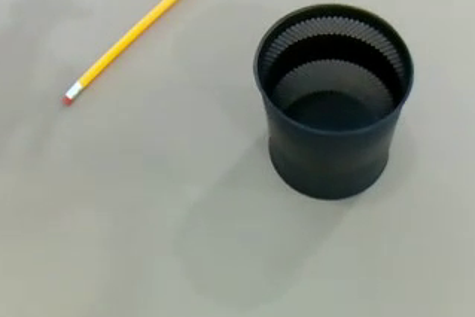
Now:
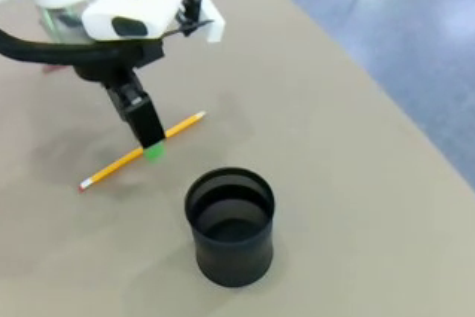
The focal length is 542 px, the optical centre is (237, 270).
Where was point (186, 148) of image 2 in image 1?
[211, 8]
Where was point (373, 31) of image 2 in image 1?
out of view
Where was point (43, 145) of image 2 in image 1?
[1, 56]
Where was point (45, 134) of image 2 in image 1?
[0, 42]
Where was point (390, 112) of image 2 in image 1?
out of view
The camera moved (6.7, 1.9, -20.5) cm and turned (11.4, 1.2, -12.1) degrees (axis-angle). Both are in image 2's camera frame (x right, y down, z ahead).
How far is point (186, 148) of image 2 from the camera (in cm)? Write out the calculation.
Match in image 1: (211, 8)
Lens distortion: too large to triangulate
Depth ≈ 63.9 cm
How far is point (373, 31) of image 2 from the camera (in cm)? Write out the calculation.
Match in image 1: out of view, so can't triangulate
Depth ≈ 204.1 cm
